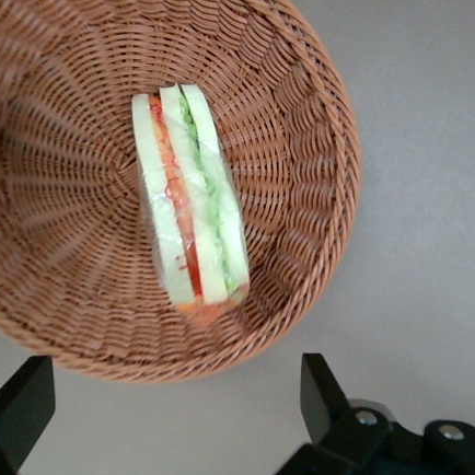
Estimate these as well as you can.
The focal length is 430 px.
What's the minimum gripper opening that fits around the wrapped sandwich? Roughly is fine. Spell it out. Fifty millimetres.
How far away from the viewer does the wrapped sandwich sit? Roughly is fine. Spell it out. Two hundred thirty-two millimetres.
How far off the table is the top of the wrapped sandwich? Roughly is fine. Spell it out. One hundred seventeen millimetres.
